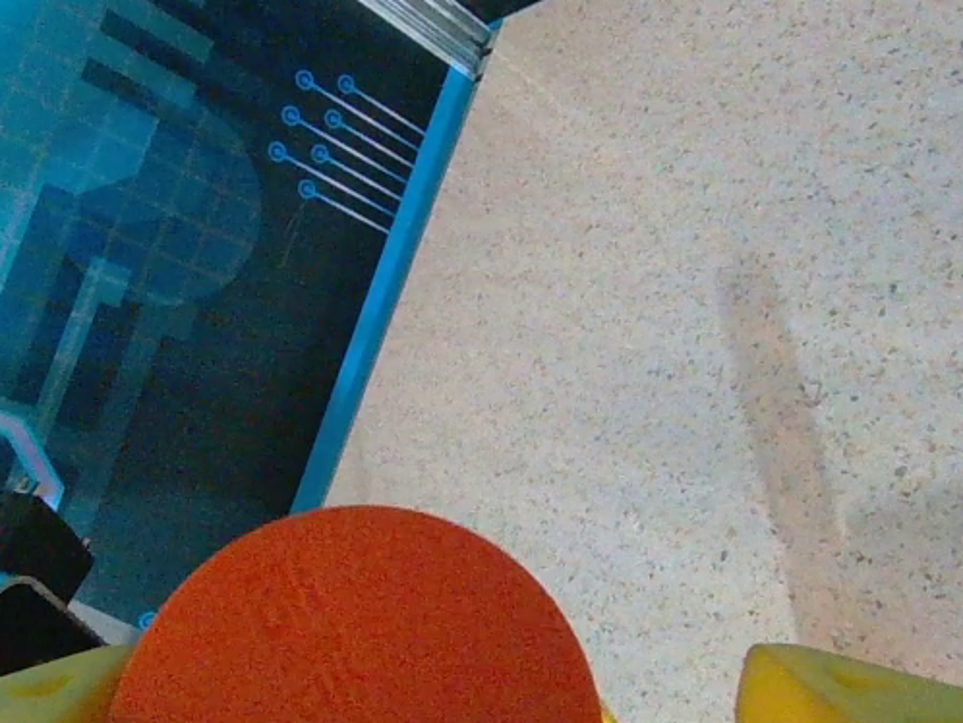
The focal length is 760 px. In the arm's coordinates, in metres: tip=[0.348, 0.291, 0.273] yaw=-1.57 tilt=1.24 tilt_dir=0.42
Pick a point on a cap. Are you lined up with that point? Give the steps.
Cap: pixel (354, 696)
Going straight down, the gripper lands at: (445, 685)
Gap right in the picture ≈ 0.006 m (measured in the arm's xy plane; from this camera angle, the point appears left of the landing spot)
Gap up in the picture ≈ -0.004 m
Picture right, in the arm's axes = (cos(yaw), sin(yaw)) = (cos(-1.57), sin(-1.57)) = (0.001, -1.000)
Picture up, in the arm's axes = (-sin(yaw), cos(yaw)) = (1.000, 0.001)
Move = gap right · picture right + gap up · picture up = 0.006 · (0.001, -1.000) + (-0.004) · (1.000, 0.001) = (-0.004, -0.006) m
Target = tip + move = (0.348, 0.291) + (-0.004, -0.006) = (0.344, 0.285) m
Distance to move = √((-0.004)² + (-0.006)²) = 0.007 m
Lined up (within 0.02 m)? 0.007 < 0.02, so yes
